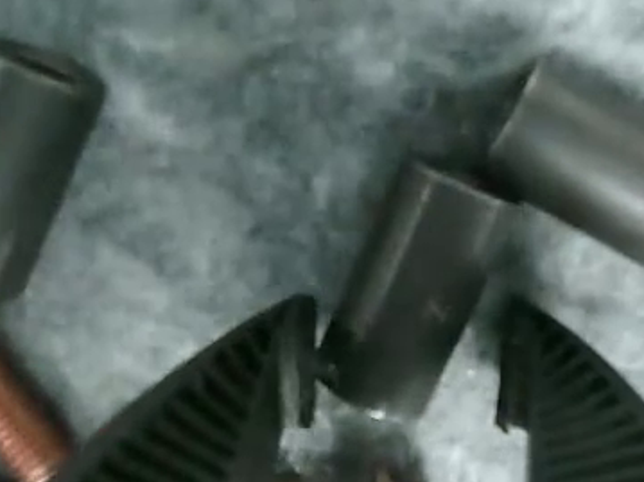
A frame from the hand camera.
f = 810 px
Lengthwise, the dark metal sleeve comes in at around 3.4 centimetres.
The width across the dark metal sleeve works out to 1.6 centimetres.
